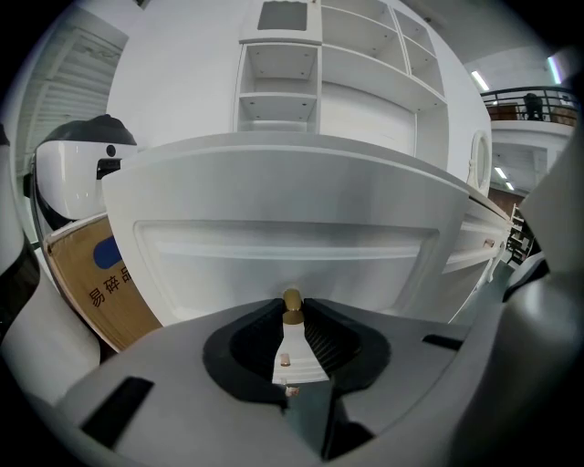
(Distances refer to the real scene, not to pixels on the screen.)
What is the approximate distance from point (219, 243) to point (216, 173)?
54 mm

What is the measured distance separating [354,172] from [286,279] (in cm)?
10.2

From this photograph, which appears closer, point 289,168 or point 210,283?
point 289,168

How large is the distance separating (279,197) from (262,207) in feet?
0.048

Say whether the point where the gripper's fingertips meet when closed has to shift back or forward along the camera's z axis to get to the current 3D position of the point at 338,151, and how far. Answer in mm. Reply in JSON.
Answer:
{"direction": "back", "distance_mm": 25}

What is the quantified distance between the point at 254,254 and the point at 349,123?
79.6 cm

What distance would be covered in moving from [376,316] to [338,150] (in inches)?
4.24

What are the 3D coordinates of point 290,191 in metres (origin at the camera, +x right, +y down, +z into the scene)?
(-0.001, -0.029, 0.096)

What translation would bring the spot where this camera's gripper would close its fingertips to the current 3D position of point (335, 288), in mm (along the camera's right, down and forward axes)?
(33, -1, 12)

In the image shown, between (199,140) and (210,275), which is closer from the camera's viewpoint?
(199,140)

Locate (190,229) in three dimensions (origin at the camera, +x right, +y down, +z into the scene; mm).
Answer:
(-86, -3, 102)

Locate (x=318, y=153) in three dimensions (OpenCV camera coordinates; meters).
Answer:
(0.018, -0.054, 0.085)

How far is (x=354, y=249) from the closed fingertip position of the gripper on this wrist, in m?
0.061

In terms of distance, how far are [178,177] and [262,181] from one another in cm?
6.7

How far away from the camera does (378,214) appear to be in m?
0.104

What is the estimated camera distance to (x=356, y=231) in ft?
0.362

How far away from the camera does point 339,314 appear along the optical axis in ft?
0.239

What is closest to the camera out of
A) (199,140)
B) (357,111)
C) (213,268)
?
(199,140)

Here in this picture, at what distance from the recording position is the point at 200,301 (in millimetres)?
117

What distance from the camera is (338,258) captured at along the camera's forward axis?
0.377 feet

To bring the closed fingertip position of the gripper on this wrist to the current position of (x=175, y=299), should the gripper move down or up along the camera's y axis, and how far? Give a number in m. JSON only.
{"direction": "down", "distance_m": 0.019}

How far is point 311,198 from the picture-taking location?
0.098m

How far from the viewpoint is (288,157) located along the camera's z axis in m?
0.086

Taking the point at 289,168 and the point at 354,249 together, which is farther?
the point at 354,249

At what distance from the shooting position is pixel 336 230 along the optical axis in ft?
0.359

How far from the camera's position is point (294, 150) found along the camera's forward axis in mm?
84

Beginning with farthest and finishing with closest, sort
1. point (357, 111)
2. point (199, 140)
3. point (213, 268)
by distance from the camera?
point (357, 111) > point (213, 268) > point (199, 140)
